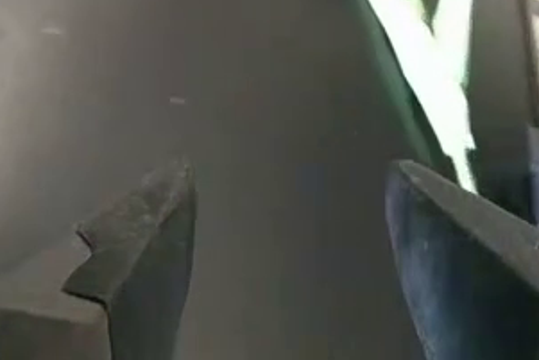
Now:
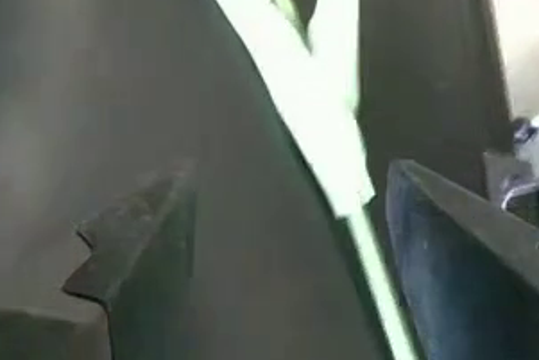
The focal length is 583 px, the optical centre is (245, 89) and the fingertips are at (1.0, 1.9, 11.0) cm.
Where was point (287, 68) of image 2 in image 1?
[417, 50]
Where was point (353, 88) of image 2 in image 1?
[464, 68]
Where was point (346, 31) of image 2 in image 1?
[460, 28]
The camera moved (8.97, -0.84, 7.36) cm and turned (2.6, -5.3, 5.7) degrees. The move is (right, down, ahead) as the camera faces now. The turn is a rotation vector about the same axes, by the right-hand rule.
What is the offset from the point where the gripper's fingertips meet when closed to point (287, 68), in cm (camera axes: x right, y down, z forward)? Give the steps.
Same point in image 1: (417, 50)
Lens distortion: small
Without the rotation = (417, 50) rotated by (-2.6, 5.3, -5.7) degrees = (473, 56)
Disparity in x = 473 - 287 = 186 px
Pixels from centre = 473 - 245 = 228 px
Depth = (focal length * move right - pixels from centre * move ahead) / disparity = (583 * 8.97 - 228 * 7.36) / 186 = (5229.51 - 1678.08) / 186 = 3551.43 / 186 = 19.1 cm
Right of the camera = (x - centre x) * depth / focal length = (287 - 245) * 19.1 / 583 = 1.4 cm
Down from the camera = (y - centre y) * depth / focal length = (68 - 89) * 19.1 / 583 = -0.7 cm
From the fingertips = (right, down, depth) - fingertips = (1.4, -0.7, 19.1) - (1.0, 1.9, 11.0) = (0.4, -2.6, 8.1) cm
If I closed now, would that point be between the fingertips? no
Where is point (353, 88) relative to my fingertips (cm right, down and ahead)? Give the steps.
Same point in image 1: (464, 68)
Lens distortion: small
Without the rotation = (464, 68) rotated by (-2.6, 5.3, -5.7) degrees = (525, 69)
Disparity in x = 525 - 353 = 172 px
Pixels from centre = 525 - 245 = 280 px
Depth = (focal length * move right - pixels from centre * move ahead) / disparity = (583 * 8.97 - 280 * 7.36) / 172 = (5229.51 - 2060.8) / 172 = 3168.71 / 172 = 18.4 cm
Right of the camera = (x - centre x) * depth / focal length = (353 - 245) * 18.4 / 583 = 3.4 cm
Down from the camera = (y - centre y) * depth / focal length = (88 - 89) * 18.4 / 583 = 0.0 cm
From the fingertips = (right, down, depth) - fingertips = (3.4, 0.0, 18.4) - (1.0, 1.9, 11.0) = (2.4, -1.9, 7.4) cm
If I closed now, would that point be between the fingertips? no
